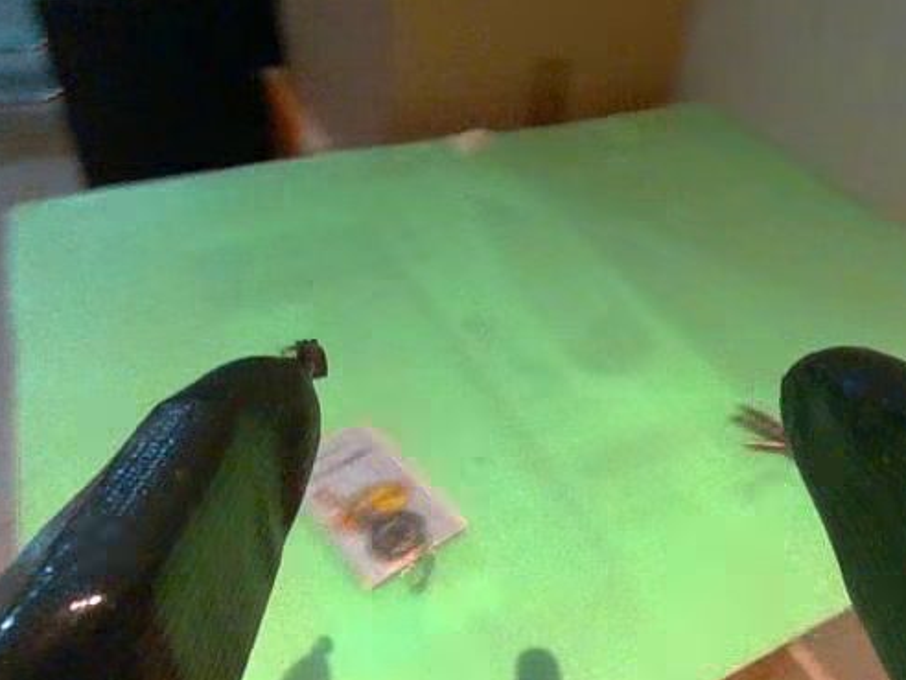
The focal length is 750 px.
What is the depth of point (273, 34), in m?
0.917
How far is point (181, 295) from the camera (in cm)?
44.9
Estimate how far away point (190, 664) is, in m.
0.067
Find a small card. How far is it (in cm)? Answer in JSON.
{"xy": [372, 507], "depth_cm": 33.3}
